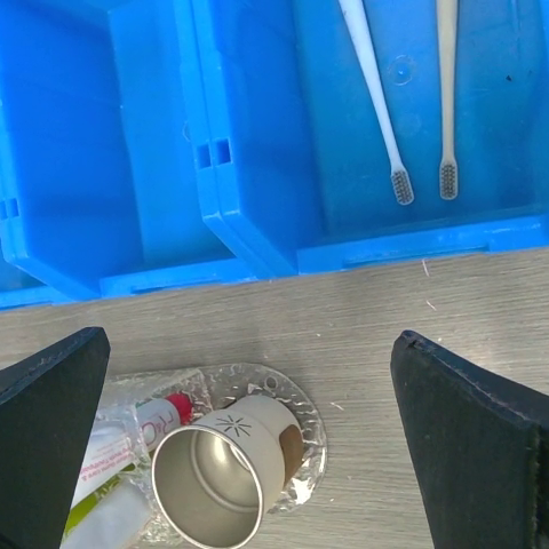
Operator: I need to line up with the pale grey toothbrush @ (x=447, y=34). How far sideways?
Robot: I'd say 11.4 cm right.
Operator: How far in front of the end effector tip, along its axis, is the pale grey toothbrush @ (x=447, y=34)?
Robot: About 20.5 cm, forward only.
